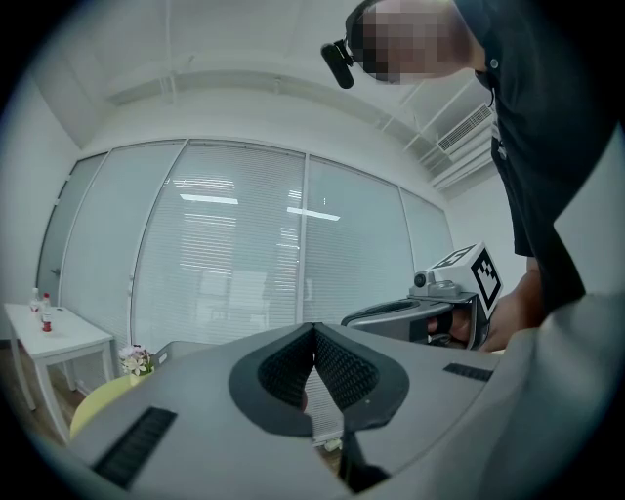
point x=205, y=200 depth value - 84 centimeters.
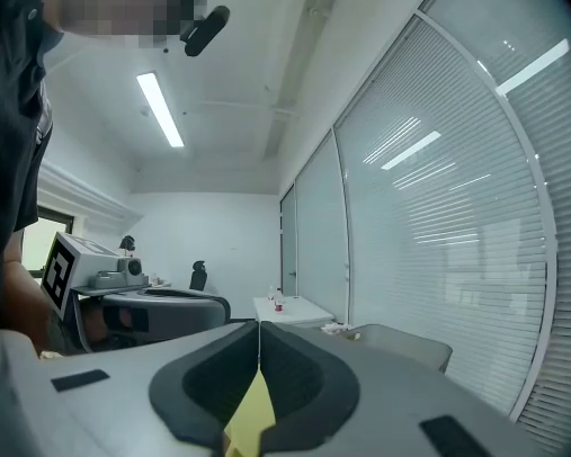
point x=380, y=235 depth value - 97 centimeters.
